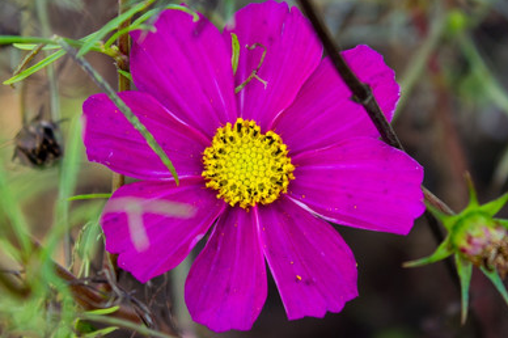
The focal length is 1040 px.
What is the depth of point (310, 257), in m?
0.195
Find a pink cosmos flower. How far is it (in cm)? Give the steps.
Pixel: (249, 164)
Edge pixels: (134, 33), (356, 292)
Span in pixels = sqrt((356 - 134)^2 + (292 - 33)^2) = 341 px
Real span ≈ 6.4 cm
Depth = focal length * real span / span in pixels = 1040 * 6.4 / 341 = 19.5 cm
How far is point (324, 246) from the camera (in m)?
0.195
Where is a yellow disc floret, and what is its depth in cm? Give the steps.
Pixel: (246, 165)
Edge pixels: (211, 144), (287, 187)
Span in pixels = sqrt((287 - 211)^2 + (187 - 144)^2) = 87 px
Real span ≈ 1.7 cm
Depth = focal length * real span / span in pixels = 1040 * 1.7 / 87 = 20.3 cm
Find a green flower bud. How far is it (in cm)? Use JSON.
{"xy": [483, 244], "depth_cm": 18.8}
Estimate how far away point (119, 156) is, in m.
0.185
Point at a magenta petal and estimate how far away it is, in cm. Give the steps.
Pixel: (360, 185)
Edge pixels: (295, 172), (422, 197)
Span in pixels = sqrt((422 - 295)^2 + (197 - 172)^2) = 129 px
Real span ≈ 2.4 cm
Depth = focal length * real span / span in pixels = 1040 * 2.4 / 129 = 19.3 cm
